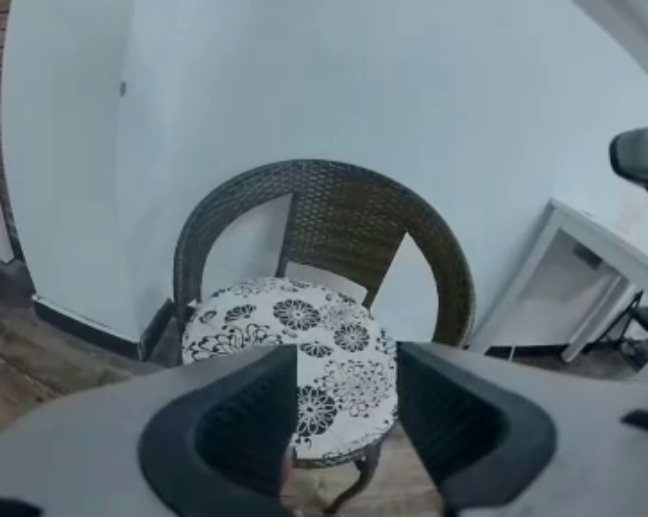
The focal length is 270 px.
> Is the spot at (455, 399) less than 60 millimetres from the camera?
no
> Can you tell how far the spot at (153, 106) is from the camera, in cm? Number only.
46.5
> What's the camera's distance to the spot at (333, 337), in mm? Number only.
549
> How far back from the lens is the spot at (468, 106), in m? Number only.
0.536
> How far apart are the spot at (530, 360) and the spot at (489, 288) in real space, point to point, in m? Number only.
0.640
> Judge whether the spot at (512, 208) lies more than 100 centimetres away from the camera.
no
